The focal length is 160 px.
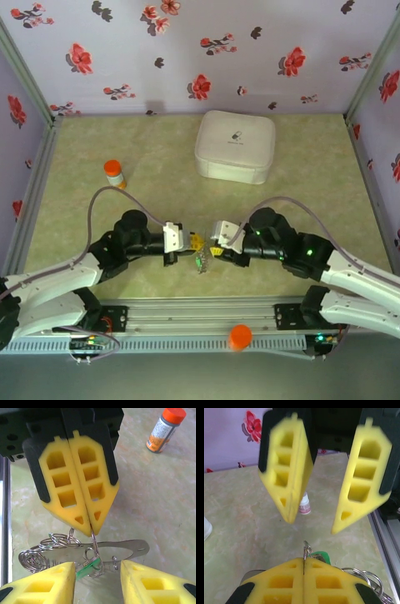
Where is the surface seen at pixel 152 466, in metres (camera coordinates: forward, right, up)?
(0.425, 0.146, 0.106)

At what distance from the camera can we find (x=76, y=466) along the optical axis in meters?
0.10

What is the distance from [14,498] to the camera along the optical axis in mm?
299

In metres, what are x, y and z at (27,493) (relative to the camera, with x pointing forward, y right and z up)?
(0.310, -0.139, 0.025)

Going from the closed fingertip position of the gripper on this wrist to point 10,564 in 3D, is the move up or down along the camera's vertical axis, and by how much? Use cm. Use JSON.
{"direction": "down", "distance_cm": 5.5}

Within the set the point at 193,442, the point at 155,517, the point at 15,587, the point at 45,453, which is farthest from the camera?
the point at 193,442

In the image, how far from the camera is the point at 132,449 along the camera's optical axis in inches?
17.44

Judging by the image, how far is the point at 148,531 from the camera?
32.2 cm

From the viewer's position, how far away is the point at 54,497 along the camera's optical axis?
9.6 centimetres

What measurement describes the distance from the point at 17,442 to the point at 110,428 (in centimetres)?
7.6

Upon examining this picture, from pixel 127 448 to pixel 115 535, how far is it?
0.854ft

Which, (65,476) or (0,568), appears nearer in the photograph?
(65,476)

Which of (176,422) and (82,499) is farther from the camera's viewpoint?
(176,422)

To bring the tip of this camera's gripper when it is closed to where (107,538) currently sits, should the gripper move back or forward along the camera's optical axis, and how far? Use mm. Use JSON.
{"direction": "forward", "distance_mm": 204}

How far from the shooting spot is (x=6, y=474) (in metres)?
0.33

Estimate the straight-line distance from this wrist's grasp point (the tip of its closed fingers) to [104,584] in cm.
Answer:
18.6

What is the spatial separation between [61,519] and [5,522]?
0.23m

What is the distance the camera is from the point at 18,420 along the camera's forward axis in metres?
0.10

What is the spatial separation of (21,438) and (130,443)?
1.310ft

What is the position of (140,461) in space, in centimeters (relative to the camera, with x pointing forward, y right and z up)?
(42.4, 11.2, 11.9)

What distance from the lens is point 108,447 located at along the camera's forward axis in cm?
10.0

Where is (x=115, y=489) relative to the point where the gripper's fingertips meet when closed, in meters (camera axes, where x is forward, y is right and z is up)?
(0.011, 0.011, 0.047)

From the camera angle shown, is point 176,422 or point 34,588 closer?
point 34,588

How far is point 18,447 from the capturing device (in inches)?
4.59

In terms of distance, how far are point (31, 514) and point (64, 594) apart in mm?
250

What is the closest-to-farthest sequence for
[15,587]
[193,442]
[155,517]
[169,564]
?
1. [15,587]
2. [169,564]
3. [155,517]
4. [193,442]
